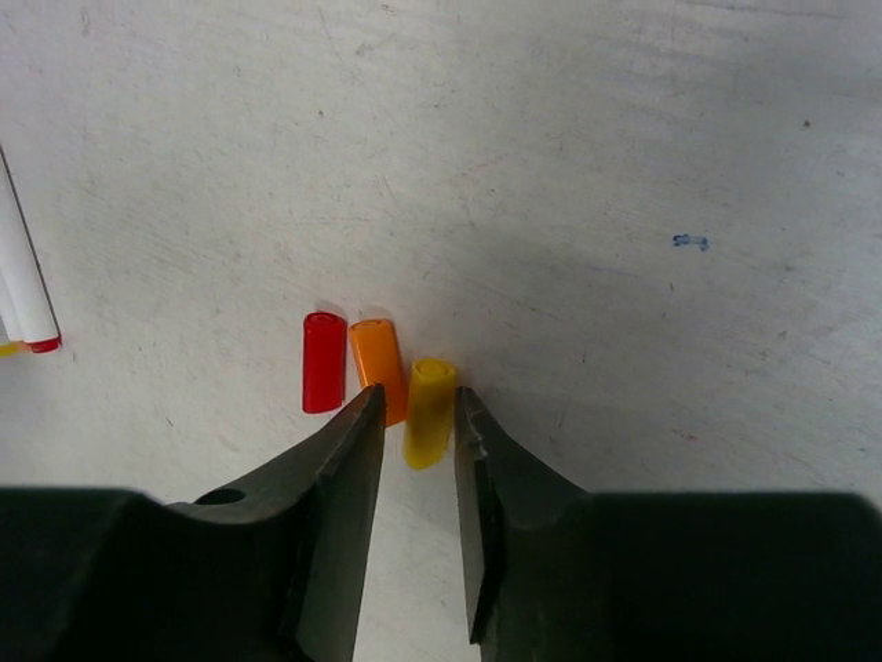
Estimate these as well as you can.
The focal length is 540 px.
### Does reaching the brownish-peach pen cap at pixel (372, 338) mean moving the hand left or right? Return JSON.
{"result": "left"}

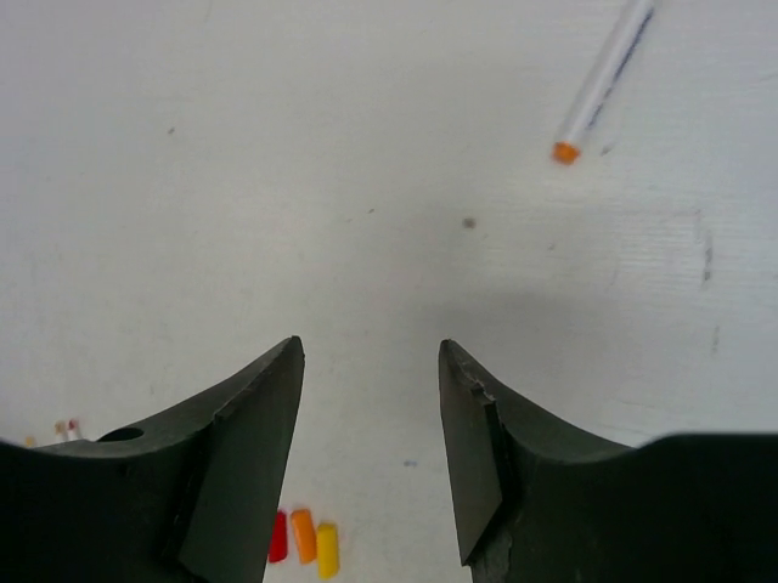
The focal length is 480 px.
### Does reaching the white pen at pixel (623, 41) mean moving the hand left or right? Return JSON.
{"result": "right"}

